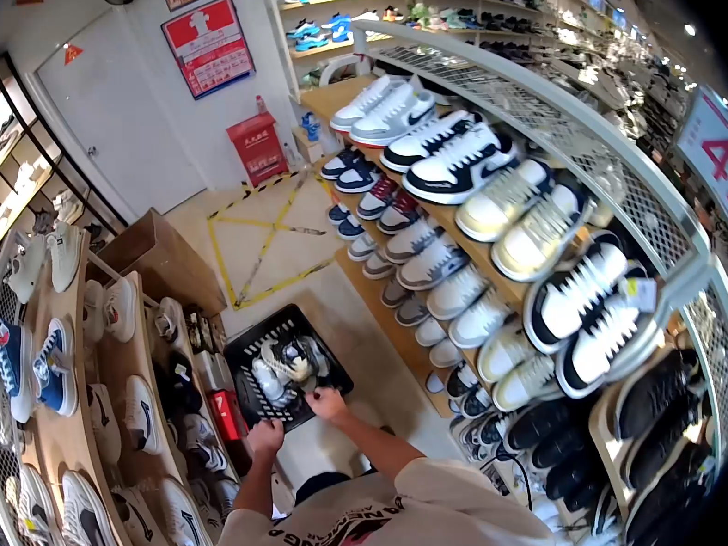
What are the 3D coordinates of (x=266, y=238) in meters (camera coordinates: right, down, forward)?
(-0.619, -0.223, 1.734)

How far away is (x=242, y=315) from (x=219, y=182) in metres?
1.084

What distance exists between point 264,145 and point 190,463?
1844 millimetres

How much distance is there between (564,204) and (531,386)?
432 millimetres

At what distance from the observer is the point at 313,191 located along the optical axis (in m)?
1.862

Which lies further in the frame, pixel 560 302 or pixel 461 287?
pixel 461 287

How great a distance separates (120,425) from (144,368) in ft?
0.717

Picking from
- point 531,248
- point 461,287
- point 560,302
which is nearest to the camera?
point 560,302

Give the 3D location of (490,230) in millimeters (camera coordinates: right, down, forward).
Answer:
(212, -69, 438)

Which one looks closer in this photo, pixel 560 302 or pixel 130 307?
pixel 560 302

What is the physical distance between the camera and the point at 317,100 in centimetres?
78.2

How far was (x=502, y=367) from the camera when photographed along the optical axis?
58.2 centimetres

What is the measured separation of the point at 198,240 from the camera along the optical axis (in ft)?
5.817

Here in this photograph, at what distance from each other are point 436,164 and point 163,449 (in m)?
0.978

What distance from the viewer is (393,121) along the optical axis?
57.8 centimetres

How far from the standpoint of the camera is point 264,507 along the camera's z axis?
0.360 m

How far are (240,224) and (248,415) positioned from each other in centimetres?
141.2

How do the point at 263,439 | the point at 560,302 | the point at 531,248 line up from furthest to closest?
the point at 263,439 → the point at 531,248 → the point at 560,302

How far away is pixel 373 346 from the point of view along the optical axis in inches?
52.39

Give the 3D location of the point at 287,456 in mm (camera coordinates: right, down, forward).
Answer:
(-335, 866, 1091)

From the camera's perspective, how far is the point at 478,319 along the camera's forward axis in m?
0.652

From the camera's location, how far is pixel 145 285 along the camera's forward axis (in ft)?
3.121

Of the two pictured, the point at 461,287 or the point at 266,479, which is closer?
the point at 266,479
